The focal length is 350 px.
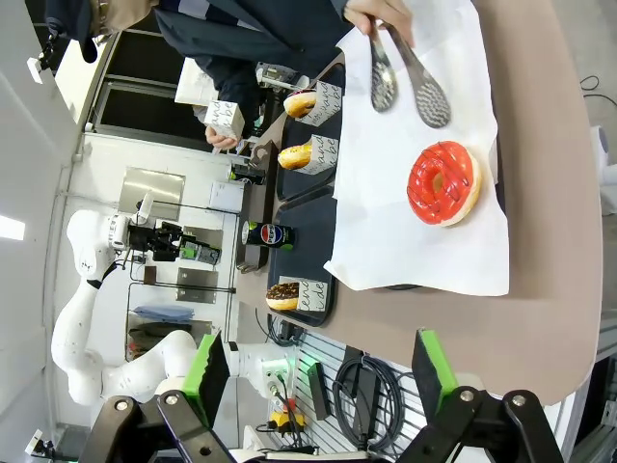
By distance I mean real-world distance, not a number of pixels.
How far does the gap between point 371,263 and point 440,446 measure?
0.389 meters

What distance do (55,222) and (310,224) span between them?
11.268ft

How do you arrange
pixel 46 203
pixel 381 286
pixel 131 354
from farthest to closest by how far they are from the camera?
pixel 131 354 → pixel 46 203 → pixel 381 286

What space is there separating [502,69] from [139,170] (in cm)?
370.2

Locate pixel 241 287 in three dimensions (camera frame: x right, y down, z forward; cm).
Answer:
(-22.9, 16.8, 116.1)

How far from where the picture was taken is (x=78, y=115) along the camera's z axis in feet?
9.460

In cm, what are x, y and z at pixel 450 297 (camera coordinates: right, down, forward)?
(15.7, 6.6, 36.3)

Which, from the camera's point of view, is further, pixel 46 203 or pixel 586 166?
pixel 46 203

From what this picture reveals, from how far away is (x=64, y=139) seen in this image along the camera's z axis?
2.796 m

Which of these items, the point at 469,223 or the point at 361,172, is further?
the point at 361,172

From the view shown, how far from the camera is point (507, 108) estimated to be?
311 mm

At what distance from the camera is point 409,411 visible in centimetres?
58.2

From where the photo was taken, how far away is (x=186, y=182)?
3.542 metres

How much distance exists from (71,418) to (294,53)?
13.622 ft

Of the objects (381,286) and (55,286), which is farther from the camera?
(55,286)

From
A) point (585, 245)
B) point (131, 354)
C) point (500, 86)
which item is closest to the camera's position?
point (585, 245)

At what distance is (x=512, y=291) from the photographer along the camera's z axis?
0.950ft

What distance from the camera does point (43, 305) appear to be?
2753 mm

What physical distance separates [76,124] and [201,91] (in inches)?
61.73

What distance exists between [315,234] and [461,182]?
0.396m

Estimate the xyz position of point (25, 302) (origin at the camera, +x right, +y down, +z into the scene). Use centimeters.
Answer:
(-259.6, 58.5, 240.2)

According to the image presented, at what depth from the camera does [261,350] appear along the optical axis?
108.8 cm

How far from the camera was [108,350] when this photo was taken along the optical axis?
123.25 inches
